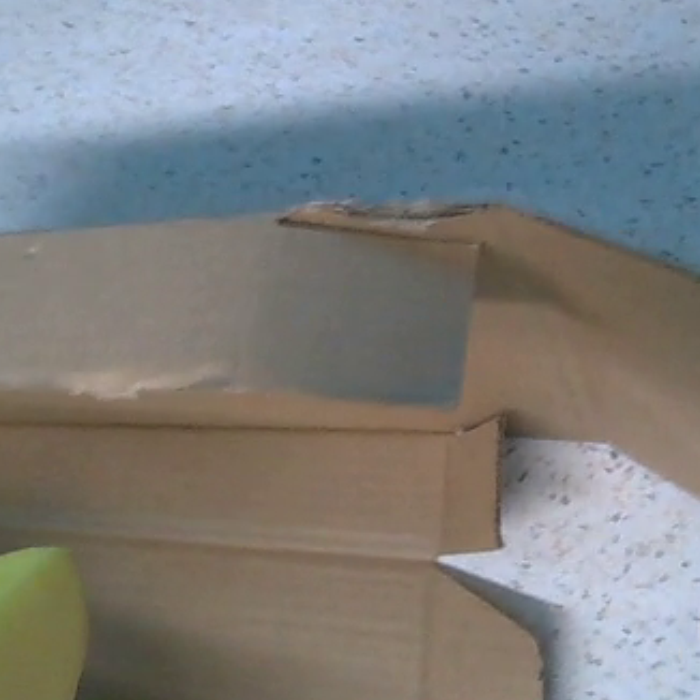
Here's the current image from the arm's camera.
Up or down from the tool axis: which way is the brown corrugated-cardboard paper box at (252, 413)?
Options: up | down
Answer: down
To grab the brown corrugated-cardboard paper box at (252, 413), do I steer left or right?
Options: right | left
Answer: left
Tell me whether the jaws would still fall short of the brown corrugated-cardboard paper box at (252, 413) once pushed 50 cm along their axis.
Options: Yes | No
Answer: No
